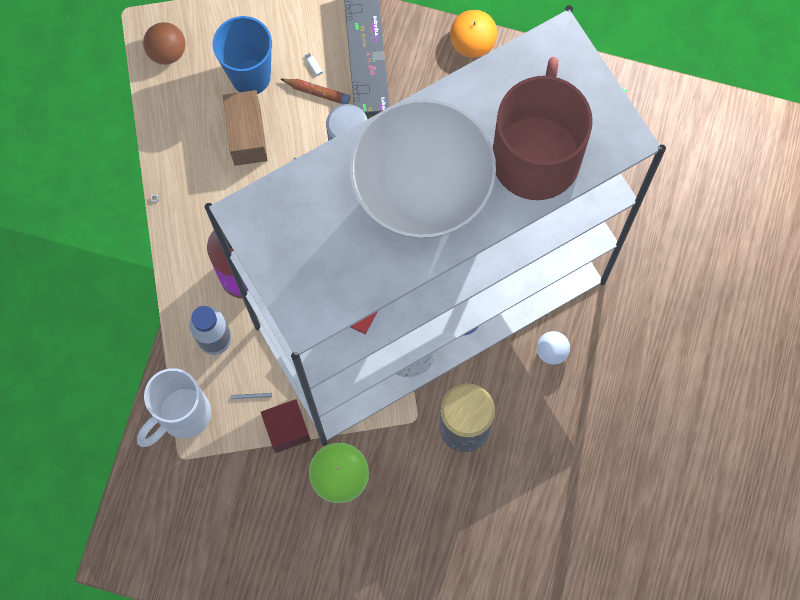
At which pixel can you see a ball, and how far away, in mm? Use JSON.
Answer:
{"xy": [164, 43], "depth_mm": 2080}

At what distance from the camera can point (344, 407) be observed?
2001 mm

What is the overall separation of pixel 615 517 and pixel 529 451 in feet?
0.447

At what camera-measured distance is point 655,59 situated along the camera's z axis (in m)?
2.939

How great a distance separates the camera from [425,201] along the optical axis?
5.057ft

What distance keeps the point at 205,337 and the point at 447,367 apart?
0.314 m

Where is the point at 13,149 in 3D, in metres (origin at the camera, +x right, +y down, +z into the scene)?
(-0.720, -0.280, 2.905)

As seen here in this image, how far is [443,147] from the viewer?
5.089 ft

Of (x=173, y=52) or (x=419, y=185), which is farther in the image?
(x=173, y=52)

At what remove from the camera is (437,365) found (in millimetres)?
2014

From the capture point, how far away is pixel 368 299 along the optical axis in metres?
1.521

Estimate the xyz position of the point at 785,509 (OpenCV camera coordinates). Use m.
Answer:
(0.488, 0.265, 1.972)

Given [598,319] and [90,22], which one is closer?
[598,319]

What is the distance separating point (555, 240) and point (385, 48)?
54.6 cm

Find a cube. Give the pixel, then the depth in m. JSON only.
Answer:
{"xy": [285, 426], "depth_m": 1.954}

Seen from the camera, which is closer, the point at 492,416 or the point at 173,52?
the point at 492,416

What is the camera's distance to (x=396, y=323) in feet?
5.531

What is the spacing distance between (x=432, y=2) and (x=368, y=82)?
0.944 m

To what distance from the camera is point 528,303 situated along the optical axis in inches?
80.07
